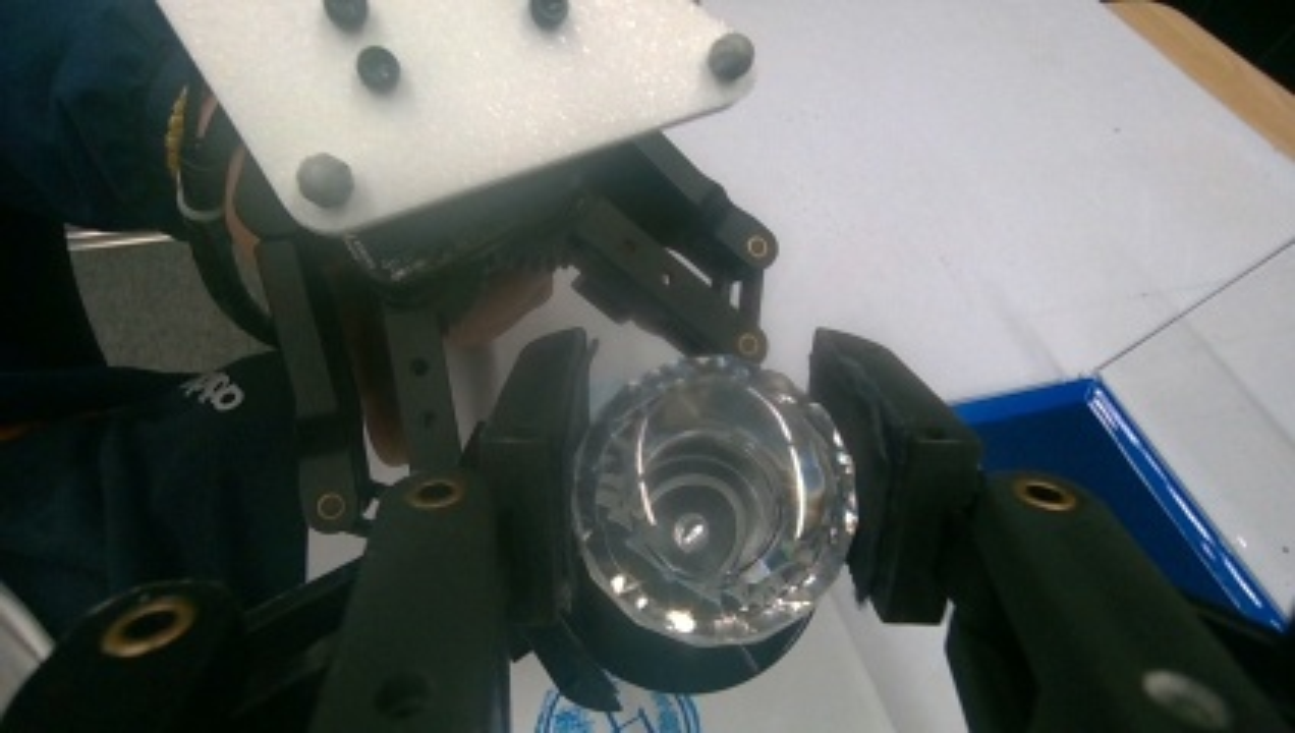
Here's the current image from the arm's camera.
[request] How wide is the faceted crystal knob near (743,499), so I know how far to open the claw?
[reply] Probably around 0.034 meters.
[request] Give the depth of the faceted crystal knob near (743,499) relative to the camera.
[reply] About 0.081 meters.
